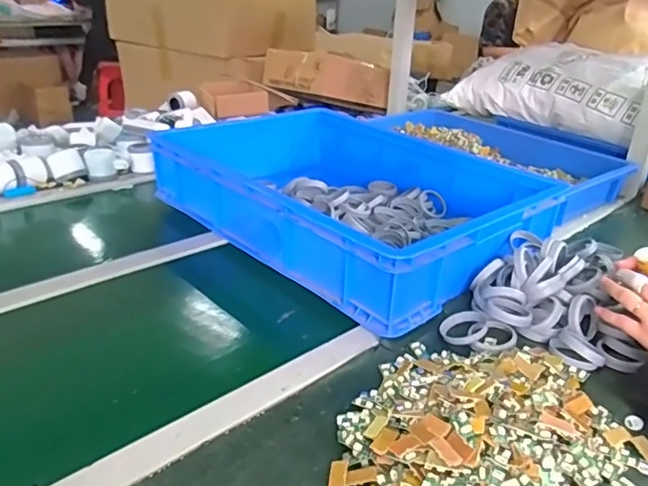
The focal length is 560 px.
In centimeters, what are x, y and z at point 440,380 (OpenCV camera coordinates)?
(12.2, 14.3, 58.1)

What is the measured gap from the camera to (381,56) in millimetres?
2027

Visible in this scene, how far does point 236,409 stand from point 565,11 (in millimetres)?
1566

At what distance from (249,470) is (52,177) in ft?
2.483

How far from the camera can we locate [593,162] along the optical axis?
123.2cm

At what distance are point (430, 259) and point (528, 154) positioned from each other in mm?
846

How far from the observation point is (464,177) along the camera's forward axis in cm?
97.5

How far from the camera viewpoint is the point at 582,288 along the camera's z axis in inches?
27.85

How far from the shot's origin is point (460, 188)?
3.226ft

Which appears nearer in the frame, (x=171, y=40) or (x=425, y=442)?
(x=425, y=442)

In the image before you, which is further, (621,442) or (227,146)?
(227,146)

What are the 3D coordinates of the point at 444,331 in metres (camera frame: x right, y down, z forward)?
(0.150, 0.111, 0.692)

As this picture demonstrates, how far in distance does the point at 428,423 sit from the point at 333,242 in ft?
0.844

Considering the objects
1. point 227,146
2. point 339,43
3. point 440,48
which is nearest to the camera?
point 227,146

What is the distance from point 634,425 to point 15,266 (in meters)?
1.036

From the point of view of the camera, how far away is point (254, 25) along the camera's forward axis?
174.7 cm

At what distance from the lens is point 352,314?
701 millimetres

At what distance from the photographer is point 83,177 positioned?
1077 millimetres

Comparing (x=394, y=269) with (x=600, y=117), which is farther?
(x=600, y=117)

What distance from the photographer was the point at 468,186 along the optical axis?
0.971 metres

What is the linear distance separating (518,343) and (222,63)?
1.365m

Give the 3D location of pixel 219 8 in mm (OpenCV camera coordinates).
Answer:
(-311, -702, 1708)

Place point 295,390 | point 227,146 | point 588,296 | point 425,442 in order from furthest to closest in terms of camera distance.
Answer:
1. point 227,146
2. point 588,296
3. point 295,390
4. point 425,442
